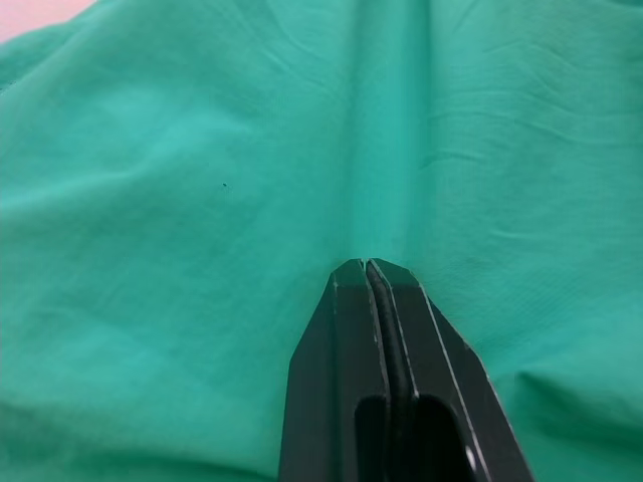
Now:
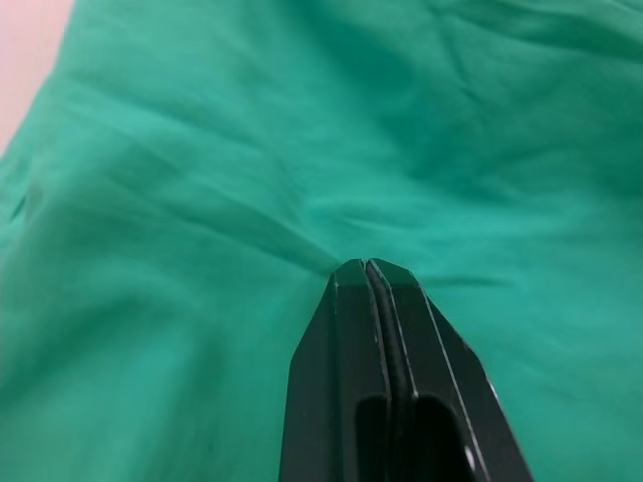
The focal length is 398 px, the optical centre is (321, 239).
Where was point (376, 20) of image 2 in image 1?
out of view
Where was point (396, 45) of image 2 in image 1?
out of view
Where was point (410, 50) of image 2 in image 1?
out of view
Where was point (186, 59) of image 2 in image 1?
out of view
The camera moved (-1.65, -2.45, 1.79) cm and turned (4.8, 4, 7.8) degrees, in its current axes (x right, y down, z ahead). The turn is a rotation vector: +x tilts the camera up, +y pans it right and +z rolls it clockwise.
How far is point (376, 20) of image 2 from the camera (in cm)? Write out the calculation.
Match in image 1: out of view, so can't triangulate
Depth ≈ 10.5 cm
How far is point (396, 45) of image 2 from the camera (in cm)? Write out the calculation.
Match in image 1: out of view, so can't triangulate
Depth ≈ 10.5 cm
